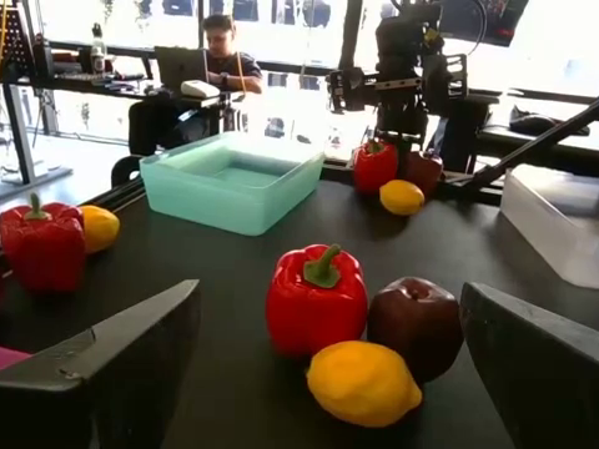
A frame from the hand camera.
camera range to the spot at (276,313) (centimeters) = 28
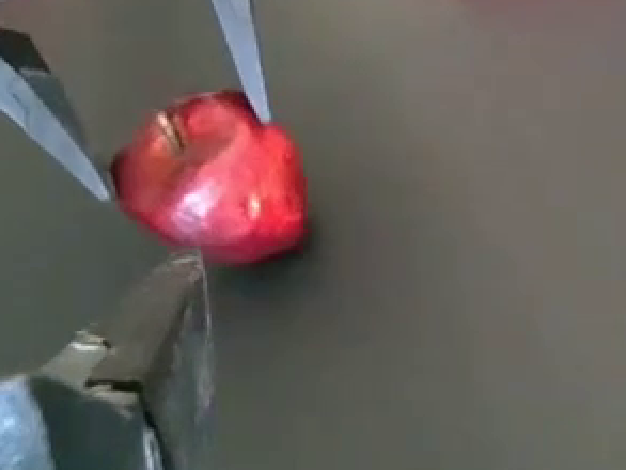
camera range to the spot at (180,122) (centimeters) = 27
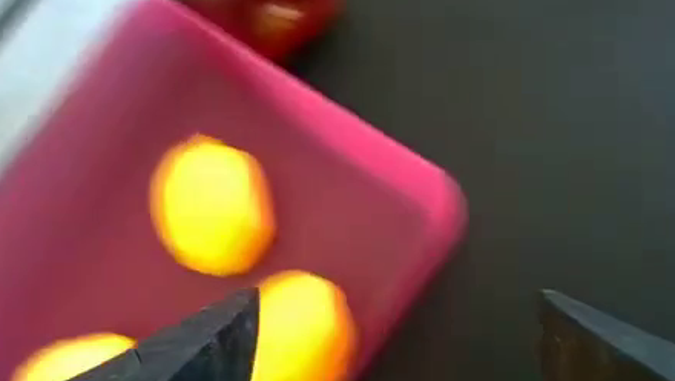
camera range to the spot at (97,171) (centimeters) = 28
